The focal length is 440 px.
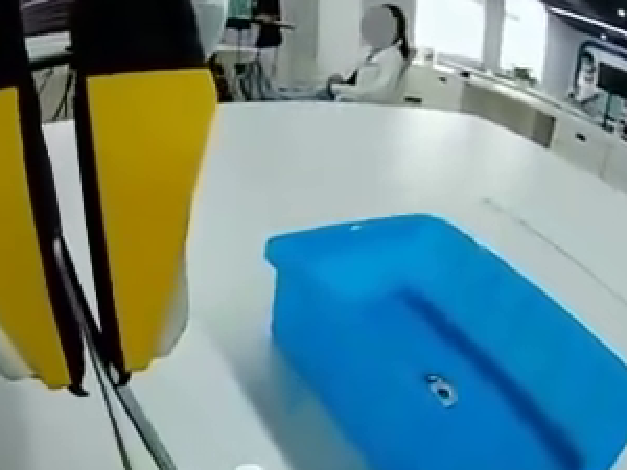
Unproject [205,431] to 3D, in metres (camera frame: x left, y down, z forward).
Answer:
(0.041, 0.079, 0.161)

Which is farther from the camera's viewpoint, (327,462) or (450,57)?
(450,57)

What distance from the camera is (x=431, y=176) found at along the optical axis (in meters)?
0.519

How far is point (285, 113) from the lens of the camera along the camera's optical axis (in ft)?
2.330

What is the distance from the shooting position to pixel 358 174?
1.553 ft

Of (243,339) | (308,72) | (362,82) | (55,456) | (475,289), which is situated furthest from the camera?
(308,72)

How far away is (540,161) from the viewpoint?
31.26 inches

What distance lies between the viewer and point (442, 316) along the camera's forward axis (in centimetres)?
25.5

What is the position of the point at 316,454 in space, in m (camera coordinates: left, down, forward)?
(-0.005, 0.086, 0.162)

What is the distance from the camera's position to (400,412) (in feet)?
0.470

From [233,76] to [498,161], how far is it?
6.016 feet

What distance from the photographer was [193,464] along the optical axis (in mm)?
146

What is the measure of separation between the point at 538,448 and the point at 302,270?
14.6cm

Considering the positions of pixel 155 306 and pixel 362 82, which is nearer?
pixel 155 306

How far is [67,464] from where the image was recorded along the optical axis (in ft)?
0.429

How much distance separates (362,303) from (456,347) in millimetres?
60

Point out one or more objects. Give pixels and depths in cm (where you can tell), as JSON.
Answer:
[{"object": "blue container", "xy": [454, 383], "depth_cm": 21.0}, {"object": "thin dark tweezers", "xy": [120, 420]}]

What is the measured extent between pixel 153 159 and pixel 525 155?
2.915 ft
